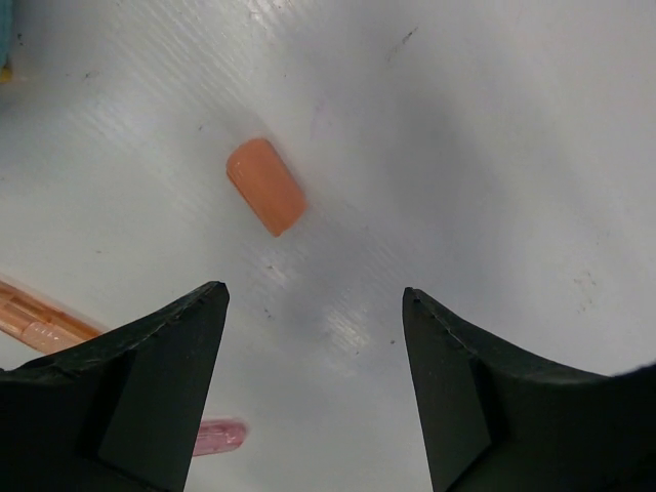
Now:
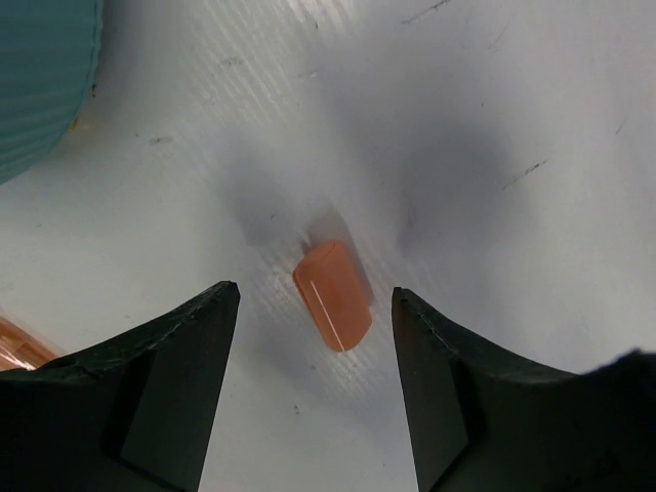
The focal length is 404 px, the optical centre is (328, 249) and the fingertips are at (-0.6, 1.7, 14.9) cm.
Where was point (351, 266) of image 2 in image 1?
[275, 158]
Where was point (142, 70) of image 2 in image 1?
[58, 11]
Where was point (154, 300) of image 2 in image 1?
[119, 231]
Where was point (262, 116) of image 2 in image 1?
[170, 35]
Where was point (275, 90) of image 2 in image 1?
[174, 9]
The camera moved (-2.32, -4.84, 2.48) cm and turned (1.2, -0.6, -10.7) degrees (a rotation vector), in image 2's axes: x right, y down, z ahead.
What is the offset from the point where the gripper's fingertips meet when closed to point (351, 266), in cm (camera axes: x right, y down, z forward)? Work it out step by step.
Same point in image 1: (275, 158)
Lens distortion: small
Without the rotation = (275, 158) rotated by (-1.2, 0.6, 10.7) degrees = (296, 159)
Disparity in y = 159 − 266 = -107 px
Pixels from centre = 159 − 249 = -90 px
Depth = (focal length × move down − pixels from centre × move ahead) / disparity = (404 × (-4.84) − (-90) × 2.48) / (-107) = (-1955.36 − (-223.2)) / (-107) = -1732.16 / (-107) = 16.2 cm
Right of the camera = (x − centre x) × depth / focal length = (351 − 328) × 16.2 / 404 = 0.9 cm
Down from the camera = (y − centre y) × depth / focal length = (266 − 249) × 16.2 / 404 = 0.7 cm
Offset = (right, down, depth) − fingertips = (0.9, 0.7, 16.2) − (-0.6, 1.7, 14.9) = (1.5, -1.0, 1.3) cm
Would the fingertips close on that exact spot? no
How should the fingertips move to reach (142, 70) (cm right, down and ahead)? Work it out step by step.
Same point in image 1: (58, 11)
Lens distortion: small
Without the rotation = (58, 11) rotated by (-1.2, 0.6, 10.7) degrees = (115, -21)
Disparity in y = -21 − 70 = -91 px
Pixels from centre = -21 − 249 = -270 px
Depth = (focal length × move down − pixels from centre × move ahead) / disparity = (404 × (-4.84) − (-270) × 2.48) / (-91) = (-1955.36 − (-669.6)) / (-91) = -1285.76 / (-91) = 14.1 cm
Right of the camera = (x − centre x) × depth / focal length = (142 − 328) × 14.1 / 404 = -6.5 cm
Down from the camera = (y − centre y) × depth / focal length = (70 − 249) × 14.1 / 404 = -6.2 cm
Offset = (right, down, depth) − fingertips = (-6.5, -6.2, 14.1) − (-0.6, 1.7, 14.9) = (-5.9, -7.9, -0.8) cm
Would the fingertips close on that exact spot? no
